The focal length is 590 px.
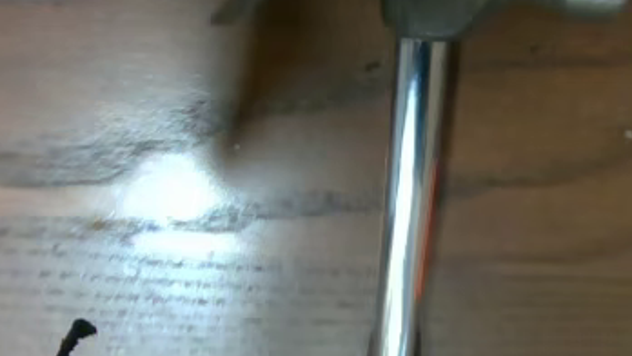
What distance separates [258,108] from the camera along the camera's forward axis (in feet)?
0.389

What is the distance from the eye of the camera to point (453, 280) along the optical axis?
0.132m

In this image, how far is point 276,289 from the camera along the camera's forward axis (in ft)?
0.453

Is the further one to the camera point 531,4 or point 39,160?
point 39,160

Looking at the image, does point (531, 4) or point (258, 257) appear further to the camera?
point (258, 257)

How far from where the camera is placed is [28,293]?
0.145m

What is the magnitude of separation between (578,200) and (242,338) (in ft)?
0.279

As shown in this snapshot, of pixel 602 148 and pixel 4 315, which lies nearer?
pixel 602 148

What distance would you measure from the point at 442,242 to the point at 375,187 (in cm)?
2.0

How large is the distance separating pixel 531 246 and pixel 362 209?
0.126 feet

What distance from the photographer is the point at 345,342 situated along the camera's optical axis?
143 millimetres

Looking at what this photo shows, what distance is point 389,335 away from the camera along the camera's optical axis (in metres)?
0.133

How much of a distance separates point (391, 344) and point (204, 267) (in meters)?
0.046

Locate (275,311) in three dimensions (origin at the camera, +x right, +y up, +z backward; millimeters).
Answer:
(-9, -32, -141)

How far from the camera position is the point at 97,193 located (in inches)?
5.14

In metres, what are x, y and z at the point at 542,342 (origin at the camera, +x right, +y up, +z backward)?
(0.055, -0.040, -0.138)

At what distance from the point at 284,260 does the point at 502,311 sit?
52 millimetres

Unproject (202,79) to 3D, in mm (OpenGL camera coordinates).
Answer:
(-21, 19, -117)

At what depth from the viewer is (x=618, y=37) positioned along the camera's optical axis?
104mm

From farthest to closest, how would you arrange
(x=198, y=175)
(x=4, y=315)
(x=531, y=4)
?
1. (x=4, y=315)
2. (x=198, y=175)
3. (x=531, y=4)

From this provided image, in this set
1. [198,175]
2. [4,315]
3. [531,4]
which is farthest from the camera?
[4,315]

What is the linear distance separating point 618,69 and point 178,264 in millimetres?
102

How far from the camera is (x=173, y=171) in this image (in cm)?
12.7
